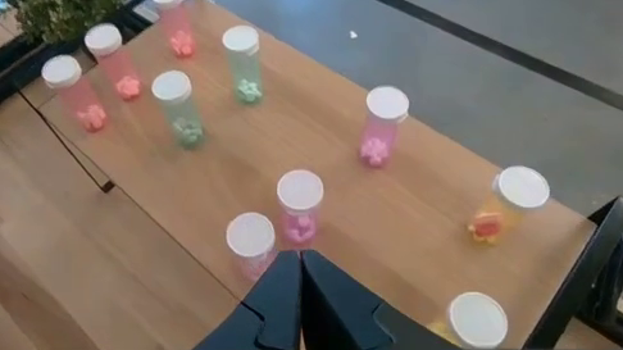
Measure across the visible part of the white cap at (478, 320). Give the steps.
Physical size ≈ 2.6 cm
Opposite edges: (450, 320), (506, 320)
Apparent size = 506 − 450 = 56 px
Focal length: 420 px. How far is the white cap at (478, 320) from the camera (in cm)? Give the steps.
Distance = focal length × physical size ÷ apparent size = 420 × 2.6 ÷ 56 = 19.5 cm
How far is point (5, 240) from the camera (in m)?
0.470
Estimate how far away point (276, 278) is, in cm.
8.5
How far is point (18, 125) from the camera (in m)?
0.552
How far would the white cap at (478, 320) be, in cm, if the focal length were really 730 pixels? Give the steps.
Distance = focal length × physical size ÷ apparent size = 730 × 2.6 ÷ 56 = 33.9 cm
